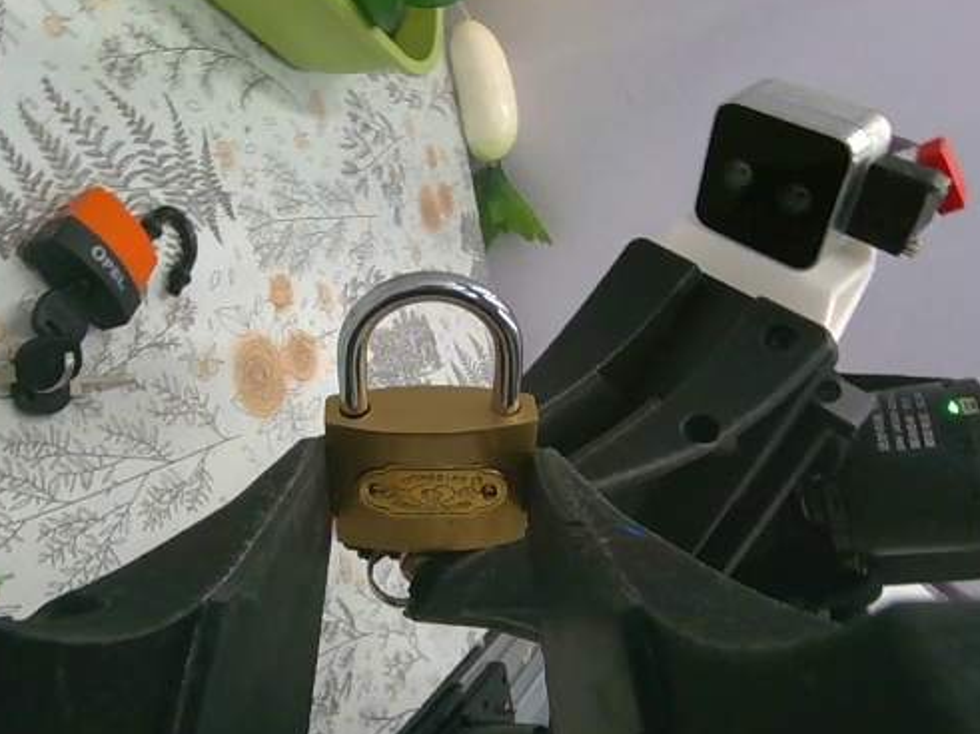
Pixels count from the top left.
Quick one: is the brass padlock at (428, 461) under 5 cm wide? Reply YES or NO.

YES.

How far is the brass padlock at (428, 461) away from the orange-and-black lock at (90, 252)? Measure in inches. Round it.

9 in.

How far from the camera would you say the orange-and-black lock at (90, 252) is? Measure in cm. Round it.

30 cm.

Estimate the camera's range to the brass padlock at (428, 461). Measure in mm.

134 mm.

